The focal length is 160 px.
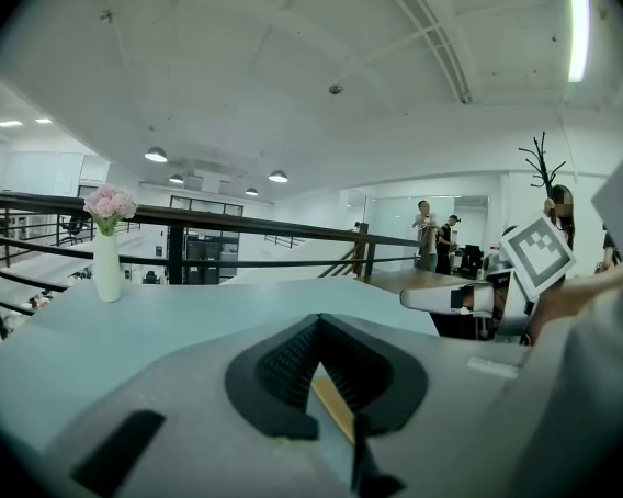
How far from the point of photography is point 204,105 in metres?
2.611

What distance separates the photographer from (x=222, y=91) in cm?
230.0

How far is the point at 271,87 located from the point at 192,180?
15.714 feet

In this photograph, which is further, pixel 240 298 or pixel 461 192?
pixel 461 192

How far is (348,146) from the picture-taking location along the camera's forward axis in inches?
144.41

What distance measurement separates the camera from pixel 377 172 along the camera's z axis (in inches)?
124.67

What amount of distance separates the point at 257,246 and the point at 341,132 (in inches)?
239.93

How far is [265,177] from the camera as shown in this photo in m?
6.306

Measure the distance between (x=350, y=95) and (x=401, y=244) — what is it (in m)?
3.007

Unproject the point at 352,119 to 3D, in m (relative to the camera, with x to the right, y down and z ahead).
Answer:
(0.944, -2.994, 3.108)

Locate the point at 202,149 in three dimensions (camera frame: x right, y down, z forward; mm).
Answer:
(-3712, -3265, 4440)

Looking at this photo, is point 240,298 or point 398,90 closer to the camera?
point 240,298

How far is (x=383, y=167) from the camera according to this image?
9.998 ft

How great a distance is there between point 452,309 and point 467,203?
5.441 metres

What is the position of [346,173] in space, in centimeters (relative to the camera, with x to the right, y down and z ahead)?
(86.5, -187.9, 384.4)

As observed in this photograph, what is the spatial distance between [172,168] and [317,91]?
5.979 m

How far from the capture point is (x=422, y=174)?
2.441 meters

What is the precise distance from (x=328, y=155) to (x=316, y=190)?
108.7 centimetres

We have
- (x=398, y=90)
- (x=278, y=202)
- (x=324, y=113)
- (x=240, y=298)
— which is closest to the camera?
(x=240, y=298)

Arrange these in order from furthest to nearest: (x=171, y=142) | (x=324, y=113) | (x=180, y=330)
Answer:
(x=171, y=142) > (x=324, y=113) > (x=180, y=330)

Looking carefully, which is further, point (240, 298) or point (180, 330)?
point (240, 298)

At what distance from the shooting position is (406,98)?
2140mm

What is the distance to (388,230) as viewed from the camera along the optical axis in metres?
4.987
